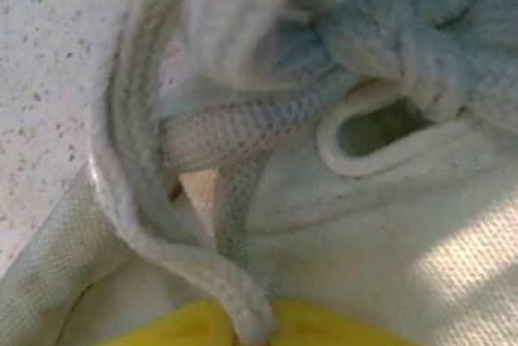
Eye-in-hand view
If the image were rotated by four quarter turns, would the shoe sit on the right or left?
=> right
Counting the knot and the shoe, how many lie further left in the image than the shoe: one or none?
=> one
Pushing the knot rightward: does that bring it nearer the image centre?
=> no
